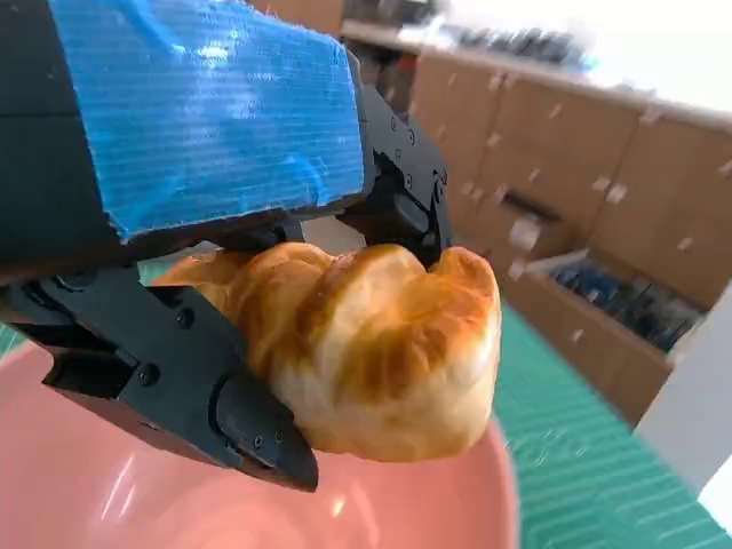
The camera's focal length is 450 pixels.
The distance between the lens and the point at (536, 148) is 187 cm.
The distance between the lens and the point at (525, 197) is 194 cm.
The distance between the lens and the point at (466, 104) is 219 cm.
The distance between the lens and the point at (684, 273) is 145 cm.
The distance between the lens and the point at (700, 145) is 136 cm.
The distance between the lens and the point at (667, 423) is 85 cm.
